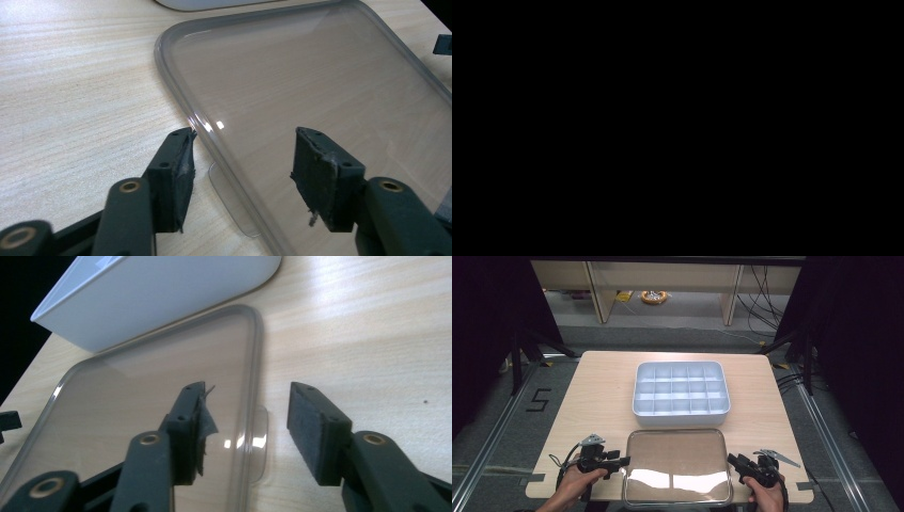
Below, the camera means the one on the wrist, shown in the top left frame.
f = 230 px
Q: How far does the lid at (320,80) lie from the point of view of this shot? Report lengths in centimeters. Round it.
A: About 21cm
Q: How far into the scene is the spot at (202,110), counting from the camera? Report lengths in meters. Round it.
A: About 0.15m
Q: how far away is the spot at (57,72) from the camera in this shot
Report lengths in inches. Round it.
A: About 5in
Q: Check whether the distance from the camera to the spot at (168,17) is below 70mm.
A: No
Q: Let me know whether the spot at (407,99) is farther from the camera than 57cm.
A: No
